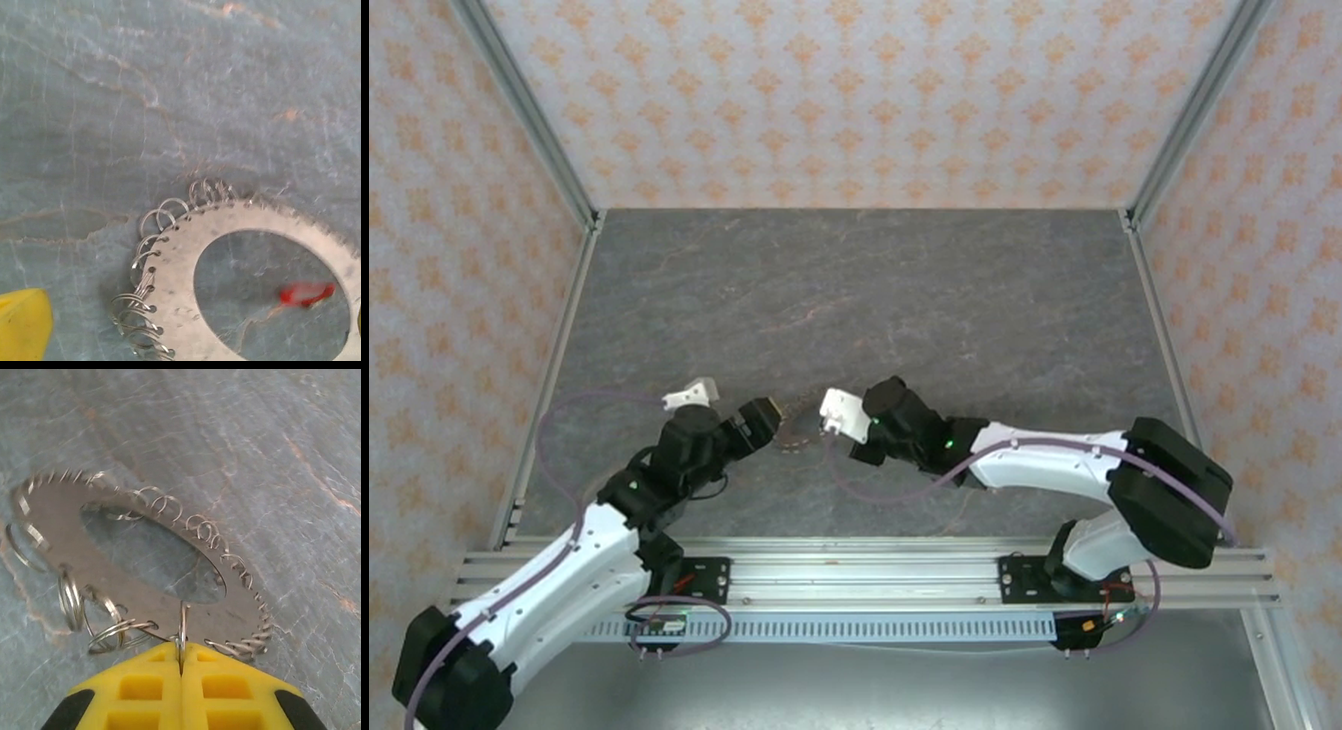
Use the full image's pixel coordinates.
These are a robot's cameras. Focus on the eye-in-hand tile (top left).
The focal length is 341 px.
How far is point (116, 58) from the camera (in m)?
0.215
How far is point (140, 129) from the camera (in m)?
0.214
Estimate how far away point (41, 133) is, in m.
0.174
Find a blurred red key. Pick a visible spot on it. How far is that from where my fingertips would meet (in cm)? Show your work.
Where the fingertips would meet: pixel (204, 306), depth ≈ 9.4 cm
Blurred red key: pixel (306, 294), depth ≈ 27.8 cm
Forward = object depth - fingertip depth = 27.8 - 9.4 = 18.4 cm
Right of the fingertips ≈ 8.6 cm
Down from the fingertips ≈ 5.9 cm
Distance = √(forward² + right² + down²) = √(18.4² + 8.6² + 5.9²) = 21.2 cm
